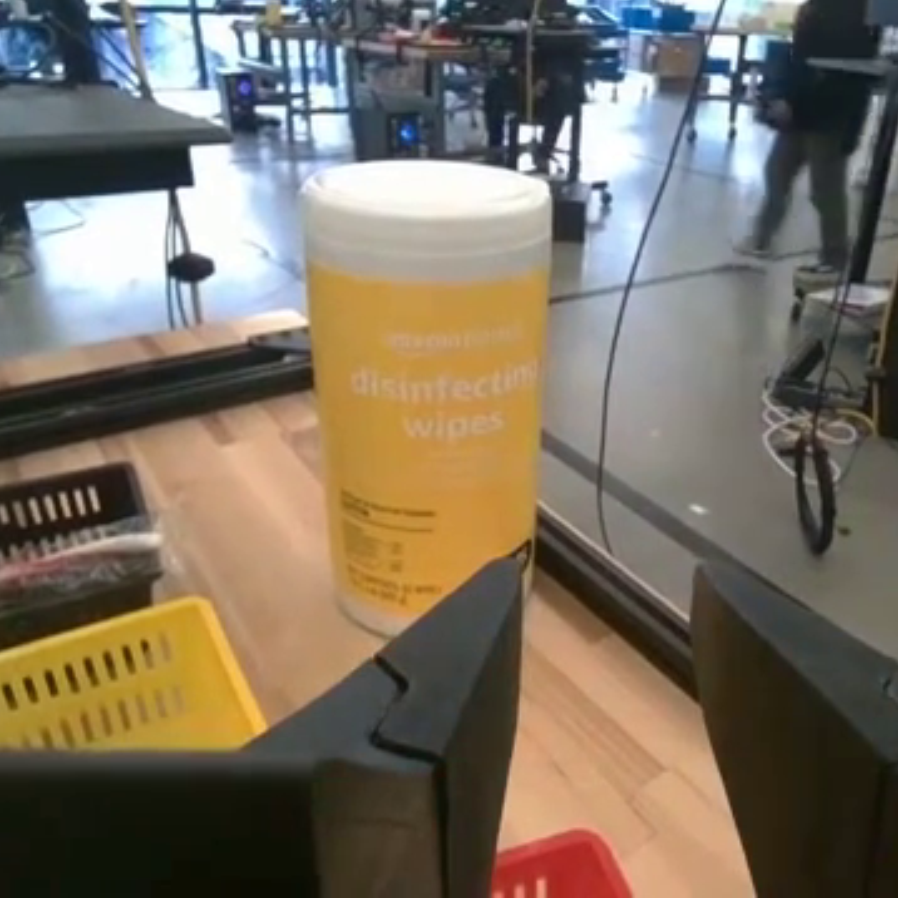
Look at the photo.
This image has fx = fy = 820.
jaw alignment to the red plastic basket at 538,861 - left by 14 mm, down by 149 mm
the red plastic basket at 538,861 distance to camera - 249 mm
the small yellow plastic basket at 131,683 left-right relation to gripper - left
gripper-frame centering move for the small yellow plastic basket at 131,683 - left by 183 mm, down by 150 mm
